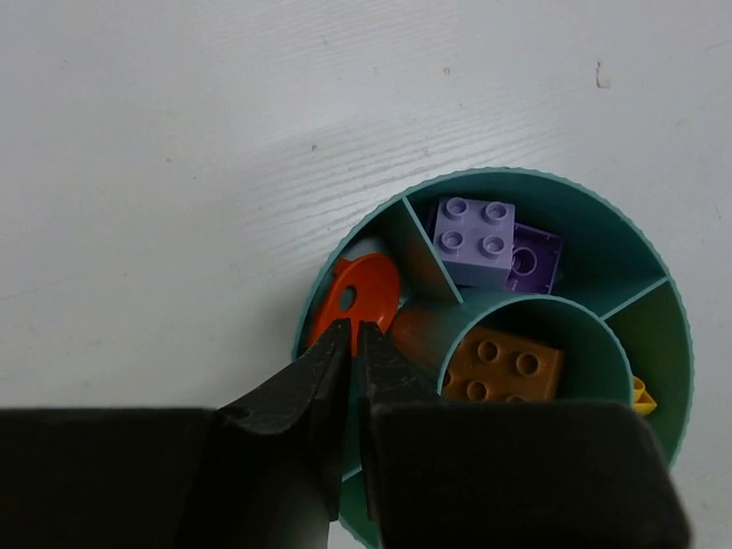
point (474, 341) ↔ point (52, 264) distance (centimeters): 21
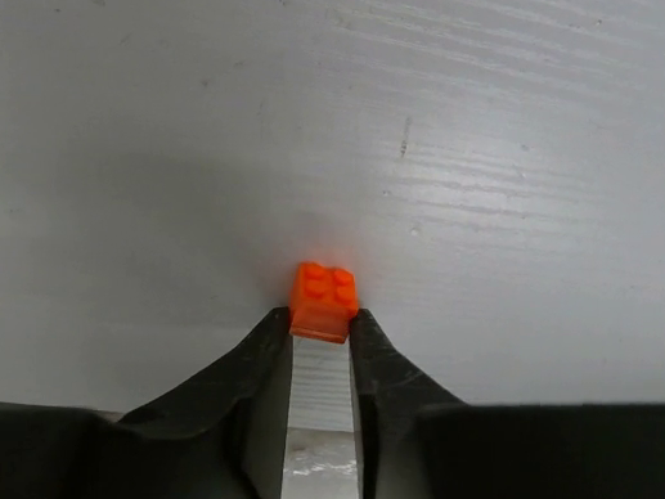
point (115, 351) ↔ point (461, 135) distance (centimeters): 12
